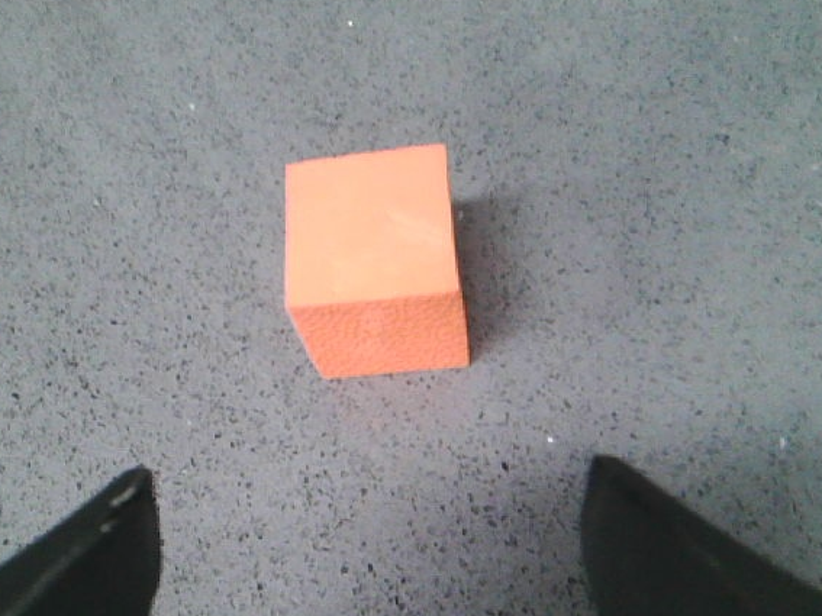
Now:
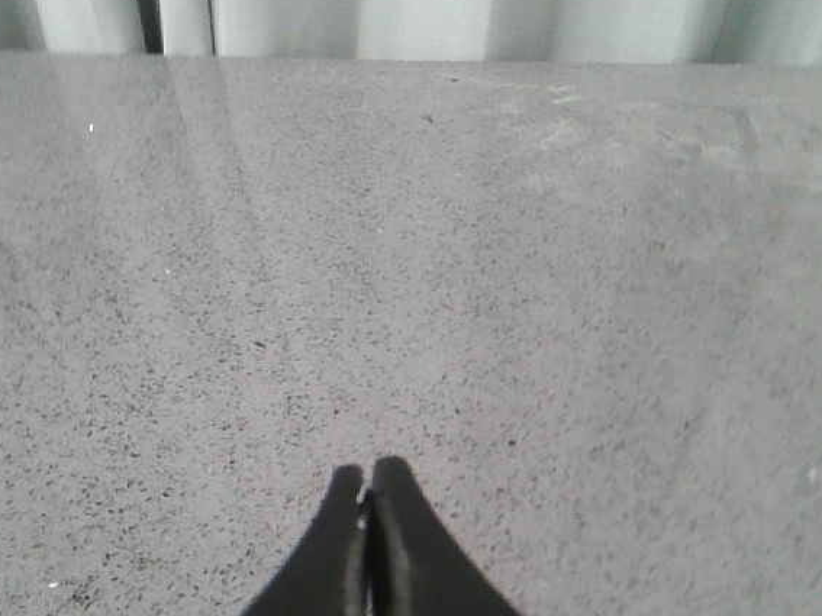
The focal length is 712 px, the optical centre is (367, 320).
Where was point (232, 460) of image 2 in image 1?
[259, 582]
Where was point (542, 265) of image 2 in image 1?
[576, 207]
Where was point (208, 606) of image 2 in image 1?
out of view
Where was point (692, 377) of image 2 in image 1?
[781, 359]
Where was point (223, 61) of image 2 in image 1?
out of view
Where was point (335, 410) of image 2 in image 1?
[362, 488]
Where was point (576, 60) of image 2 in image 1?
out of view
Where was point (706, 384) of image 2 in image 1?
[800, 368]
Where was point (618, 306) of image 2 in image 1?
[678, 259]
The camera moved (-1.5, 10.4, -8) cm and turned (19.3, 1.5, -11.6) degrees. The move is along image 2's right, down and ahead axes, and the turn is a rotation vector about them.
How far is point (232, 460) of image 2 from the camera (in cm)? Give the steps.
Same point in image 1: (259, 582)
Lens distortion: small
Without the rotation = (259, 582) rotated by (-19.3, -1.5, 11.6) degrees = (126, 869)
Parallax in y = 869 - 460 = 409 px
Pixels from centre = 869 - 320 = 549 px
Depth = (focal length × move down - pixels from centre × move ahead) / parallax = (712 × 10.4 - 549 × (-8)) / 409 = (7404.8 - (-4392)) / 409 = 11796.8 / 409 = 28.8 cm
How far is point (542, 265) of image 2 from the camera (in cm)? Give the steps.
Same point in image 1: (576, 207)
Lens distortion: small
Without the rotation = (576, 207) rotated by (-19.3, -1.5, 11.6) degrees = (553, 491)
Parallax in y = 491 - 265 = 226 px
Pixels from centre = 491 - 320 = 171 px
Depth = (focal length × move down - pixels from centre × move ahead) / parallax = (712 × 10.4 - 171 × (-8)) / 226 = (7404.8 - (-1368)) / 226 = 8772.8 / 226 = 38.8 cm
